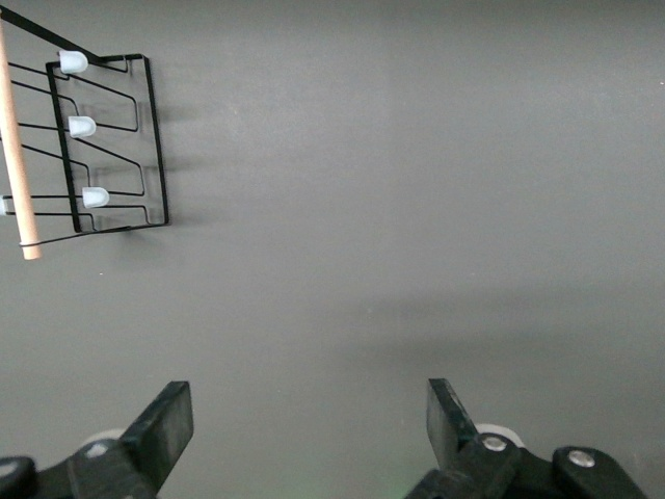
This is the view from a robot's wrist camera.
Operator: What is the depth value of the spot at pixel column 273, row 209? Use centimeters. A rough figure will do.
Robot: 56 centimeters or so.
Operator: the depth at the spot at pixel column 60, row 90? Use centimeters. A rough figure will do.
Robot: The camera is 54 centimeters from the spot at pixel column 60, row 90.
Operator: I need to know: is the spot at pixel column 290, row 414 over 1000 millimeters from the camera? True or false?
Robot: False
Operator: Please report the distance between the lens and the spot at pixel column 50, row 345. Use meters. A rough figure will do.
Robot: Around 0.59 meters.
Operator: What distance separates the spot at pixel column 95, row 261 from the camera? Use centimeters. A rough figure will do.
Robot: Close to 58 centimeters.
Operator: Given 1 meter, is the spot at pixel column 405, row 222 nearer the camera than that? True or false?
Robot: True
